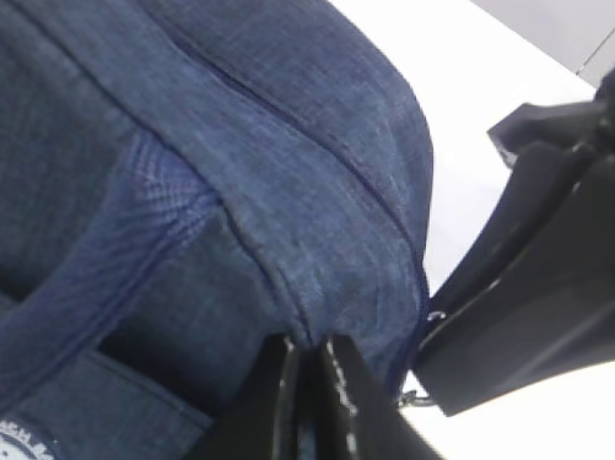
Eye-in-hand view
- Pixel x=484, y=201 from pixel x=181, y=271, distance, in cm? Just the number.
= 42.1
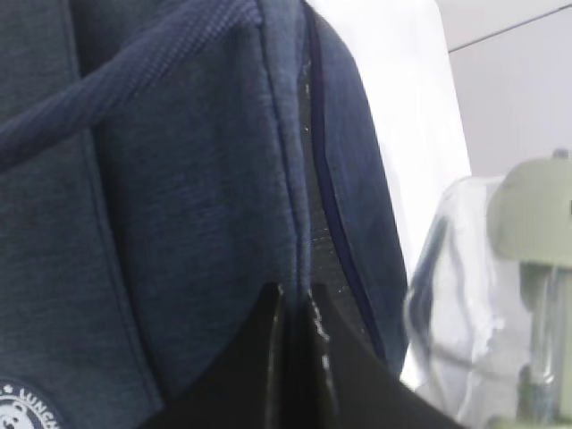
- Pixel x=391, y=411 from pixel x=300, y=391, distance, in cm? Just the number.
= 3.4
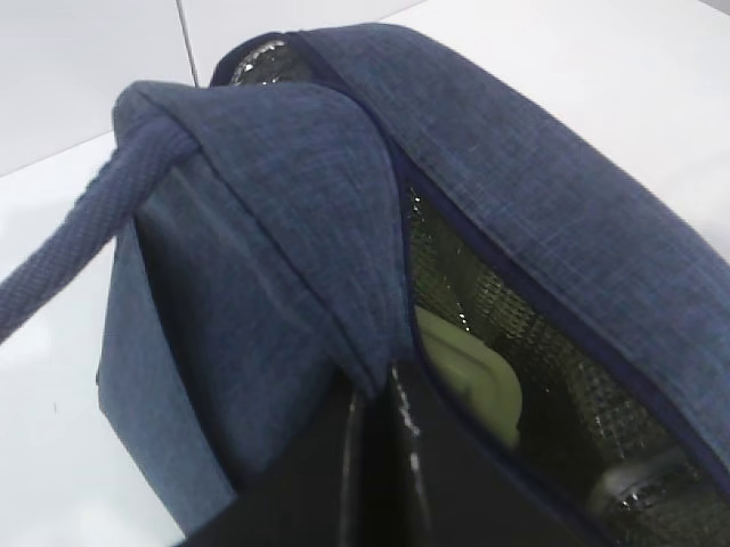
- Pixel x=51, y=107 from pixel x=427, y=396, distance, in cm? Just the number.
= 40.3
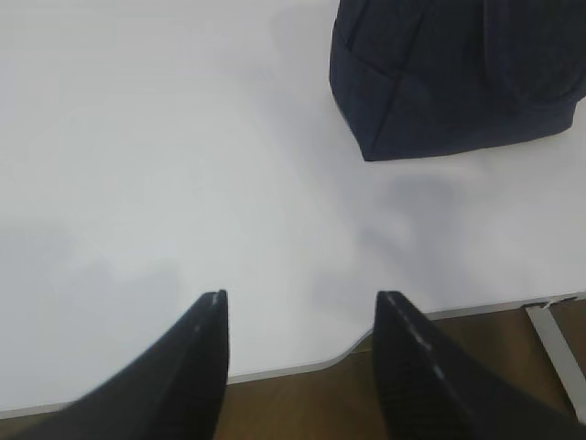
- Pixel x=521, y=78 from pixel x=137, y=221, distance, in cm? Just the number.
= 31.9
